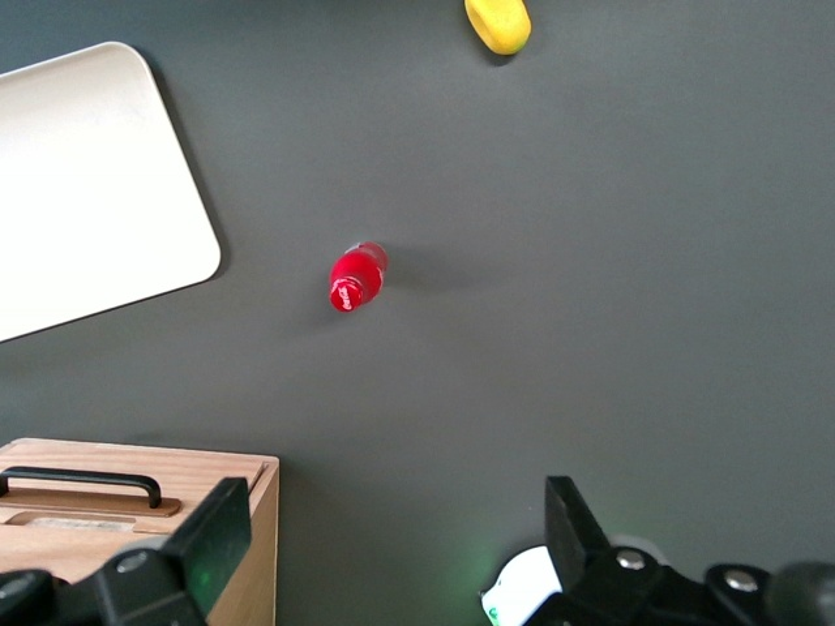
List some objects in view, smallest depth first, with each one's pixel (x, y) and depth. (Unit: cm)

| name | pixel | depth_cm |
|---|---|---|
| wooden box | [68, 530] | 46.5 |
| red bottle | [356, 278] | 47.1 |
| white tray | [102, 209] | 56.7 |

